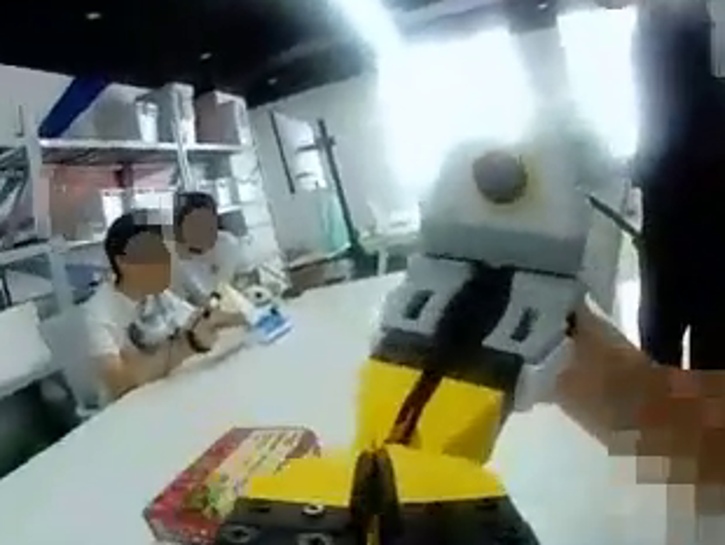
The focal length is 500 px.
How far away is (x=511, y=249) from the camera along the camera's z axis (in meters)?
0.204

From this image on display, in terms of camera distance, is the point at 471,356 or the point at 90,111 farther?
the point at 90,111

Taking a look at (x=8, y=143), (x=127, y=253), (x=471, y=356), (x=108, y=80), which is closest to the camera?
(x=471, y=356)

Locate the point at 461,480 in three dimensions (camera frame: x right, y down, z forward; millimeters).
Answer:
(19, 43, 93)

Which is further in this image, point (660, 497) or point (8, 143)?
point (8, 143)

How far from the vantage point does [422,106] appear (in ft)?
16.199

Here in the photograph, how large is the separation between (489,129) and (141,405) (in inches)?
46.05

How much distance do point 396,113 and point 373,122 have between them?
10.96 inches

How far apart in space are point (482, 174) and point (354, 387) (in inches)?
32.02

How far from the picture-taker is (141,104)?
345.1 centimetres

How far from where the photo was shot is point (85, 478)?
0.755 m

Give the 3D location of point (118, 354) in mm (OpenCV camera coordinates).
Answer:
(-728, 256, 1340)

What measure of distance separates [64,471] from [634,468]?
95.9cm

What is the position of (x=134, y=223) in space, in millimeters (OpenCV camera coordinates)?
(-700, -137, 1401)

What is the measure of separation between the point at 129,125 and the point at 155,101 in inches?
18.45

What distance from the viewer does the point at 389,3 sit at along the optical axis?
4.259 metres

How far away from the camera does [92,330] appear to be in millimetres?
1392

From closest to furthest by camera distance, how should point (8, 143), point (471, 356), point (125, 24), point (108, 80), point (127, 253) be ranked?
point (471, 356) < point (127, 253) < point (8, 143) < point (125, 24) < point (108, 80)

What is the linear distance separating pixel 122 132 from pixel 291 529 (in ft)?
12.956

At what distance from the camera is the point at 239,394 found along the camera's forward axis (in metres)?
1.065

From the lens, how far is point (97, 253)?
2976mm

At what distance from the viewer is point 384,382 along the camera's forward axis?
16.0 cm

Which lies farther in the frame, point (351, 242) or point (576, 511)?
point (351, 242)
